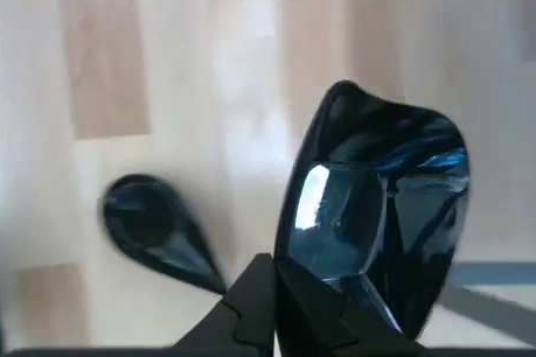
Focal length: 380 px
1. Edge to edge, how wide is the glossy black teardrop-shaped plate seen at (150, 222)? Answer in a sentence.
The glossy black teardrop-shaped plate seen at (150, 222) is roughly 4.2 cm across.
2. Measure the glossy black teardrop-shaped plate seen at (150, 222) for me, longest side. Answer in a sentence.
From one end to the other, the glossy black teardrop-shaped plate seen at (150, 222) is roughly 7.6 cm.
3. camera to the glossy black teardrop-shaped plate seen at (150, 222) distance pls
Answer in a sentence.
The glossy black teardrop-shaped plate seen at (150, 222) lies at roughly 22.7 cm from the camera.
